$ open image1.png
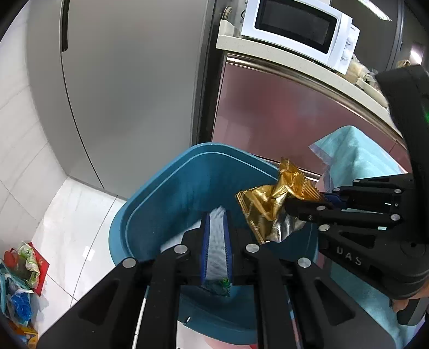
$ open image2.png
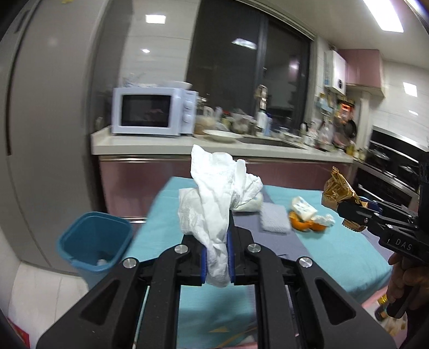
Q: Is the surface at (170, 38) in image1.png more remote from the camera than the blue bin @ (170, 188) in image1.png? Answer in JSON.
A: {"result": true}
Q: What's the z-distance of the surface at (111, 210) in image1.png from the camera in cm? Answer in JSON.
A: {"result_cm": 88.9}
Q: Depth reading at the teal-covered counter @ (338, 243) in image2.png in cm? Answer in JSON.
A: {"result_cm": 34.0}
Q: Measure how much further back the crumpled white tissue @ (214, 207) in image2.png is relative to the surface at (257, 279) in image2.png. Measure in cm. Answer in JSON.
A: {"result_cm": 4.1}
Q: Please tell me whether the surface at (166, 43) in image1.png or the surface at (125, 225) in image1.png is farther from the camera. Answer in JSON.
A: {"result": "surface at (166, 43) in image1.png"}
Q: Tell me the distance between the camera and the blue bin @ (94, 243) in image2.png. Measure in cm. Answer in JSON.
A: {"result_cm": 41.5}
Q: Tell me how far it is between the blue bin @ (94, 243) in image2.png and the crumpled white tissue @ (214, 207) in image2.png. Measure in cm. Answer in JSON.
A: {"result_cm": 54.2}
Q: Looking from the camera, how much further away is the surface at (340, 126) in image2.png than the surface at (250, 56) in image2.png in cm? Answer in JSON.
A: {"result_cm": 54.6}
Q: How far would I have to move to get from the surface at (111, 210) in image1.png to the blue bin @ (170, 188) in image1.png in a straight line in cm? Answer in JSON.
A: {"result_cm": 91.7}
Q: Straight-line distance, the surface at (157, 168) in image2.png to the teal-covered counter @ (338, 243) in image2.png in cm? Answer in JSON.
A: {"result_cm": 73.0}
